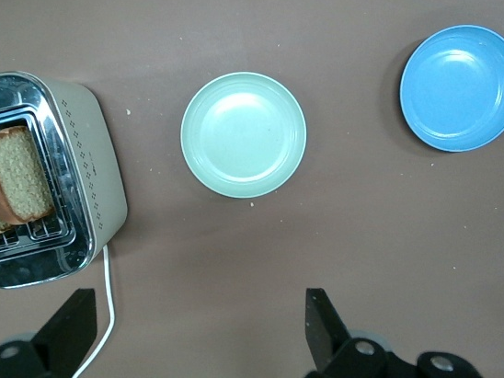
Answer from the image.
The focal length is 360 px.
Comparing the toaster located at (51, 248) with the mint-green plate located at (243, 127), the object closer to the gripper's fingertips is the toaster.
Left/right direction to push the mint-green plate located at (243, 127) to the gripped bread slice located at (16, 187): left.
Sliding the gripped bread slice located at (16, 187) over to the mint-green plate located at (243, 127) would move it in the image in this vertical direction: up.
